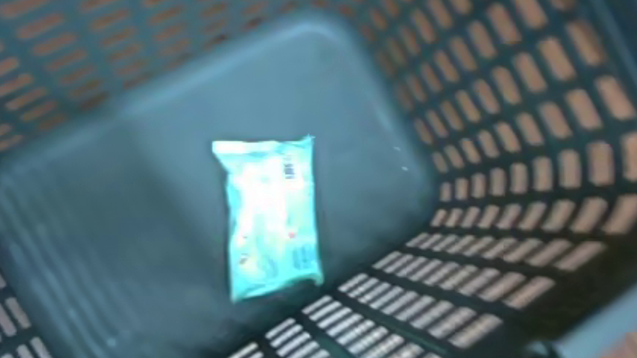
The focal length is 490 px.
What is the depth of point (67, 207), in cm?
39.9
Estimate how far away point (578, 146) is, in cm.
30.3
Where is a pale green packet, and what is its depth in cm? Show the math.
Location: (270, 187)
Edges: (262, 141), (273, 289)
Size in pixels = sqrt((273 - 262)^2 + (289 - 141)^2) = 148 px
True size: about 13.0 cm
Depth = focal length * true size / size in pixels = 490 * 13.0 / 148 = 43.0 cm
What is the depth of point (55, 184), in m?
0.398
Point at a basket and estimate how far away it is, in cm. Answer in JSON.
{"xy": [502, 75], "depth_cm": 33.0}
